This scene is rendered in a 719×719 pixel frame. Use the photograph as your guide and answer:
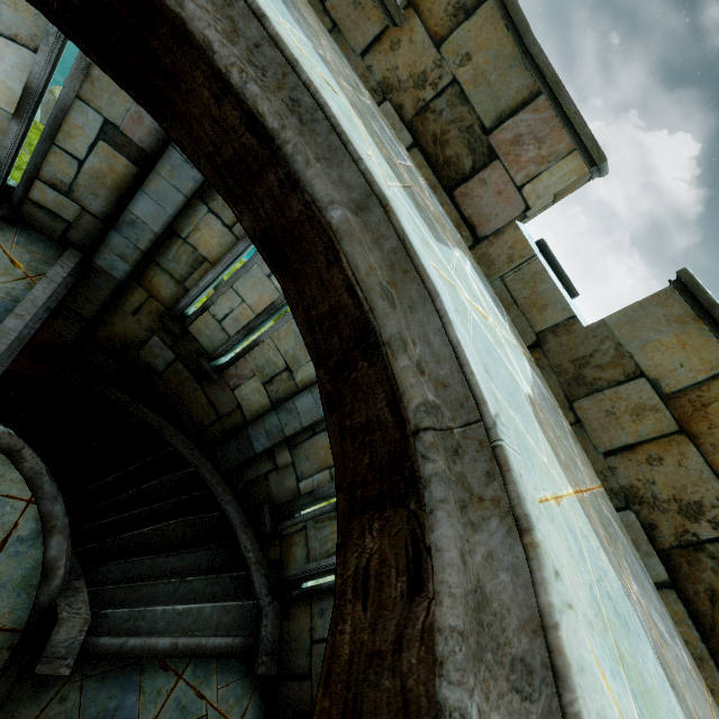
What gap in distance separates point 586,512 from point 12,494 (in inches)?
194

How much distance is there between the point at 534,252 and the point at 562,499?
9.46ft

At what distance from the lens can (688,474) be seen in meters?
2.78

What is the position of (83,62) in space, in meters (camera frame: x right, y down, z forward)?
(-2.78, -2.99, 3.62)

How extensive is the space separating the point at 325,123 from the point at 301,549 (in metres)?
5.09

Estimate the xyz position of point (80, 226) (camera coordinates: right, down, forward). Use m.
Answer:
(-3.84, -1.83, 4.94)

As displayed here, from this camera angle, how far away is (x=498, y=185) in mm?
3775

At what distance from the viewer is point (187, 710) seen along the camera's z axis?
3.77m

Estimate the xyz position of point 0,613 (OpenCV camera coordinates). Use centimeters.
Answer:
(-312, 221, 312)

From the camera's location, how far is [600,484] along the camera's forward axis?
3047mm

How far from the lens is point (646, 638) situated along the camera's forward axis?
5.34ft

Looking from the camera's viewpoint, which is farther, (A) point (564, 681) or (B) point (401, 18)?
(B) point (401, 18)

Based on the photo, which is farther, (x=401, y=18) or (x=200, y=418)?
(x=200, y=418)

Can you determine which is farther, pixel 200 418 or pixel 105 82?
pixel 200 418

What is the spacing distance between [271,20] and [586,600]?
2.47 meters

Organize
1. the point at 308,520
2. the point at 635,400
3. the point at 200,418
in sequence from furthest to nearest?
the point at 200,418
the point at 308,520
the point at 635,400

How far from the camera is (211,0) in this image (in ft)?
4.68

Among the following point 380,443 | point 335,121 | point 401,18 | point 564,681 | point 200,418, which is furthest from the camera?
point 200,418

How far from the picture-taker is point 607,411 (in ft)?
10.7

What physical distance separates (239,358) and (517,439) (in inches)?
195

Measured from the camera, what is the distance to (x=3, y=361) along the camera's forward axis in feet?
13.4

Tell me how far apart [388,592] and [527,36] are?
451 centimetres

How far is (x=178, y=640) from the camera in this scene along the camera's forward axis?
393cm
